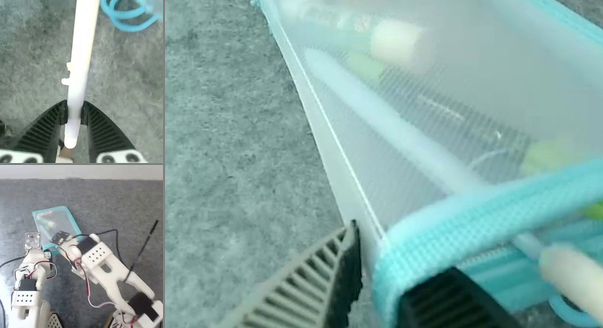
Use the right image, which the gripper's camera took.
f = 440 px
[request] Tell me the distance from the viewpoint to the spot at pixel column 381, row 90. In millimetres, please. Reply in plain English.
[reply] The spot at pixel column 381, row 90 appears at a camera distance of 175 mm.
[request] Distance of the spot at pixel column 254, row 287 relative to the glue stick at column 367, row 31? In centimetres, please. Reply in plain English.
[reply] The distance from the glue stick at column 367, row 31 to the spot at pixel column 254, row 287 is 12.3 cm.
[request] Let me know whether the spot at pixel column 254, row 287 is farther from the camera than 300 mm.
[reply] No.
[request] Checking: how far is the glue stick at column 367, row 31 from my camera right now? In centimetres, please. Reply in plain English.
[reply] The distance from the camera to the glue stick at column 367, row 31 is 20.5 cm.
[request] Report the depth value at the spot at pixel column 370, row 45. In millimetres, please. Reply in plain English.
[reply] Along the camera's viewing axis, the spot at pixel column 370, row 45 is 200 mm out.
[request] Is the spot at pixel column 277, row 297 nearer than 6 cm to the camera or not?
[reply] No.
